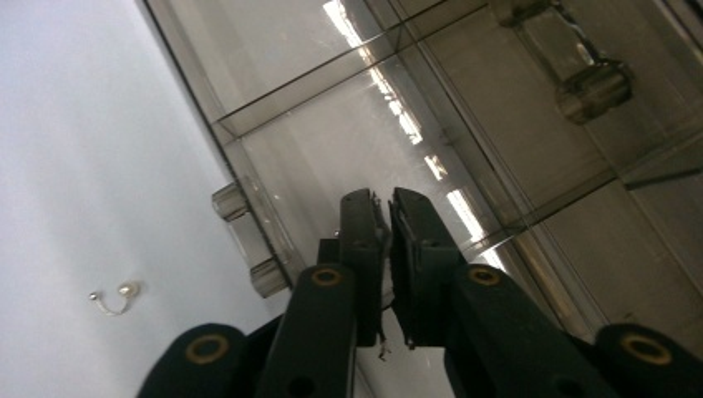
Q: distance between pixel x=640, y=296 and the tiny pearl earring seen at x=111, y=299? Report lengths in meters.
Answer:
Close to 0.175m.
Between pixel x=645, y=27 and pixel x=146, y=141, how far is it? Report lengths in meters.
Answer:
Around 0.139m.
Of pixel x=146, y=141 and pixel x=561, y=27, which has the smaller depth?
Answer:
Pixel x=561, y=27 is in front.
What is the depth value of the tiny pearl earring seen at x=111, y=299? Report lengths in meters.
Answer:
Close to 0.119m.
Relative to pixel x=645, y=27, how far back does pixel x=362, y=33 sit? Report lengths in meters.
Answer:
0.070m behind.
Need depth of pixel x=640, y=296 from the camera. Report lengths in meters.
Answer:
About 0.118m from the camera.
How far off is pixel x=143, y=83 from whoever took this picture? Report lengths in meters.
Answer:
The camera is 0.130m from pixel x=143, y=83.
